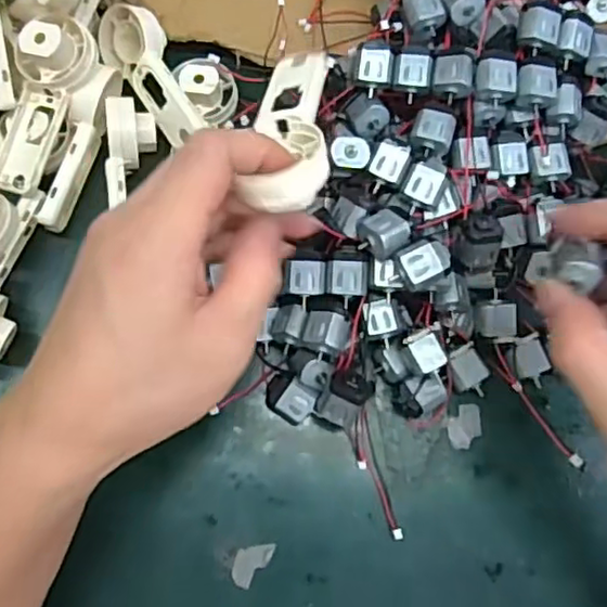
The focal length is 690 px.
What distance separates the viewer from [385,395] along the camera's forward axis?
1.183ft

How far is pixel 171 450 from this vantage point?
34.4cm

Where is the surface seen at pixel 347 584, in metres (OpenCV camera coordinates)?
(0.020, 0.130, 0.341)

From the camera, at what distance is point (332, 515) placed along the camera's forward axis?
0.35m

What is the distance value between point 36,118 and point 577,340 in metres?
0.28

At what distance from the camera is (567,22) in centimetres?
33.2

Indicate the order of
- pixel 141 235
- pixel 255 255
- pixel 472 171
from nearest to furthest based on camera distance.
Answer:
1. pixel 141 235
2. pixel 255 255
3. pixel 472 171

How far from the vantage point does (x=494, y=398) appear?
0.36 metres

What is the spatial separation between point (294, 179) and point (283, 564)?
18.7cm

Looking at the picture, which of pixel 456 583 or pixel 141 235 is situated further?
pixel 456 583

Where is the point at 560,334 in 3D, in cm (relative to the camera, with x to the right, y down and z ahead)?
(9.6, 1.1, 26.2)

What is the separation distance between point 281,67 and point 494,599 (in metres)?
0.27

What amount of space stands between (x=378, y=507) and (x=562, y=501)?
9.2 cm

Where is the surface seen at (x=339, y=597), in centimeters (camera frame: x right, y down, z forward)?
(1.7, 13.6, 33.9)

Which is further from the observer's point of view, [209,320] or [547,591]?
[547,591]

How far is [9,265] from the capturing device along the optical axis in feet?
1.16

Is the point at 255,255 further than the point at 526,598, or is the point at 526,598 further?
the point at 526,598

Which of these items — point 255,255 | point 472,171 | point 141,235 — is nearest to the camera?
point 141,235

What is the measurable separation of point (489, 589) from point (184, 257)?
0.23 metres

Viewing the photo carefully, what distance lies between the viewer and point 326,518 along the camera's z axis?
1.138 ft

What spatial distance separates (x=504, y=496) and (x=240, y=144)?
22.4 centimetres

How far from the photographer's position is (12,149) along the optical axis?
346mm

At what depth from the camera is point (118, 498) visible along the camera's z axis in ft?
1.10
